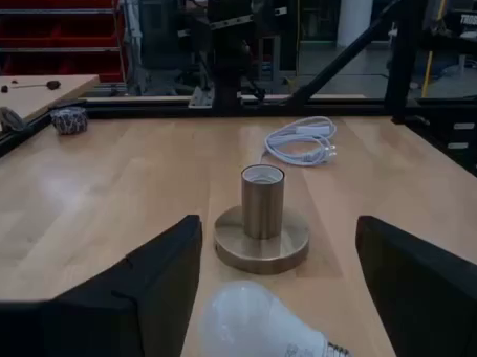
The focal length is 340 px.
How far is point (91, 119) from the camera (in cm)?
70.2
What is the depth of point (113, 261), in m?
0.327
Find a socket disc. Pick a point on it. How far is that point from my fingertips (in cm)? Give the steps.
Where the fingertips would meet: at (279, 231), depth ≈ 11.0 cm
Socket disc: at (262, 257), depth ≈ 31.1 cm
Forward = object depth − fingertip depth = 31.1 − 11.0 = 20.1 cm
Right of the fingertips ≈ 0.3 cm
Down from the fingertips ≈ 5.9 cm
Straight-line distance = √(forward² + right² + down²) = √(20.1² + 0.3² + 5.9²) = 21.0 cm
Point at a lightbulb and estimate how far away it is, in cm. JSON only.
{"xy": [251, 327], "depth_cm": 21.6}
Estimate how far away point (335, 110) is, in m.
0.732
